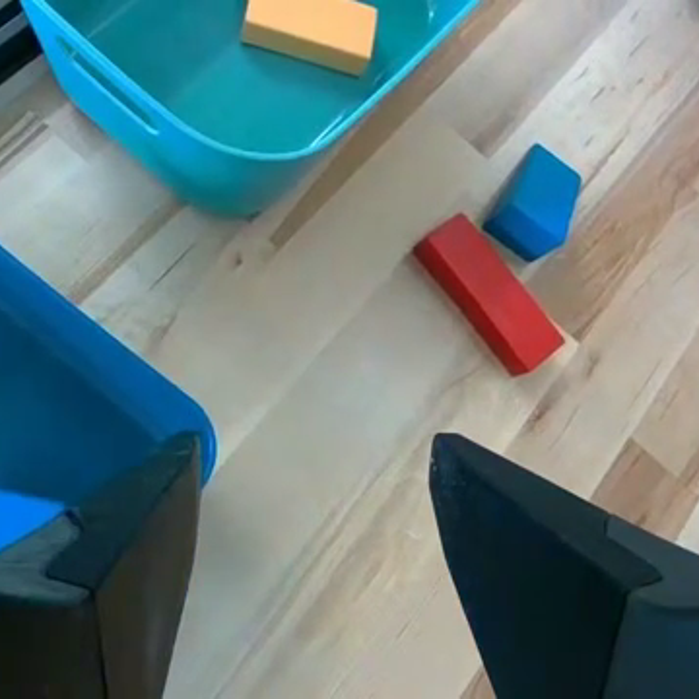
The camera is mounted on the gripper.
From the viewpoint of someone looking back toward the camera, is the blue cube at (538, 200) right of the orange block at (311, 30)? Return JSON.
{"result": "no"}
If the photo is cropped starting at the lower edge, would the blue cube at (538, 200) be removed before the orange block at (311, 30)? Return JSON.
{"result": "yes"}
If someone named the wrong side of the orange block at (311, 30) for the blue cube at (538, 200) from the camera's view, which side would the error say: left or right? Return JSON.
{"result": "left"}
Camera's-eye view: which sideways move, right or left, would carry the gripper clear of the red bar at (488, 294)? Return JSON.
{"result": "left"}
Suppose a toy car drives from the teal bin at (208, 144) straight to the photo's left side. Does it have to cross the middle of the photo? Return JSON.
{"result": "no"}
